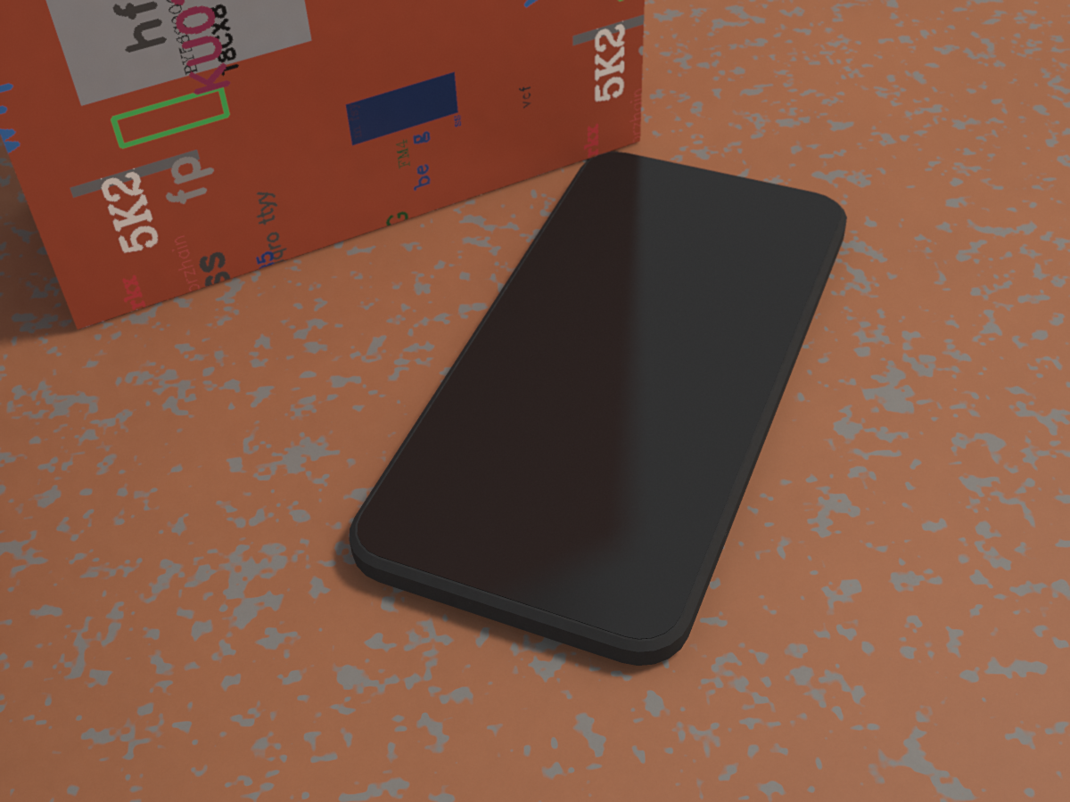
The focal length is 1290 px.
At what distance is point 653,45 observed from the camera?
1.400 ft

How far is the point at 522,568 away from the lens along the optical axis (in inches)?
10.61

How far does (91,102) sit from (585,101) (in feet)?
0.450

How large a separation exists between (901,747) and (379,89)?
0.203m

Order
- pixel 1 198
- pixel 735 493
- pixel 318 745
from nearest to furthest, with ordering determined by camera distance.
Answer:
pixel 318 745
pixel 735 493
pixel 1 198

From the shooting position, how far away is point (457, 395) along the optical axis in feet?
1.002

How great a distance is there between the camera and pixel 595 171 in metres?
0.365

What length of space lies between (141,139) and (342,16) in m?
0.057

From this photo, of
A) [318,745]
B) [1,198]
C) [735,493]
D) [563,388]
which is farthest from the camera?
[1,198]

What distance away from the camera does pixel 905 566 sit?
277 mm

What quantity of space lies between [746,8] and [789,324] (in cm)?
16.9

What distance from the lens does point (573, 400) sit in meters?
0.303

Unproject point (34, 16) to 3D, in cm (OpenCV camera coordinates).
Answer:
(-10.9, -8.4, 28.0)

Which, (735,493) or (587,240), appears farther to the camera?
(587,240)

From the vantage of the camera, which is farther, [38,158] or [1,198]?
[1,198]

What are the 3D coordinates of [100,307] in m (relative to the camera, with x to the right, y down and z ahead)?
(-0.114, -0.024, 0.336)

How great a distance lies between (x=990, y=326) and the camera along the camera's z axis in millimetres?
328

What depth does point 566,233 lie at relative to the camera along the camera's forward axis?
1.136 ft

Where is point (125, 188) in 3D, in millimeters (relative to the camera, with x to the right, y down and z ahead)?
(-101, -52, 317)

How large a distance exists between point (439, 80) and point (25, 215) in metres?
0.131

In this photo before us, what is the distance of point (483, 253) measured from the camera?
1.163 ft

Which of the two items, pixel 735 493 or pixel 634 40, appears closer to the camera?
pixel 735 493
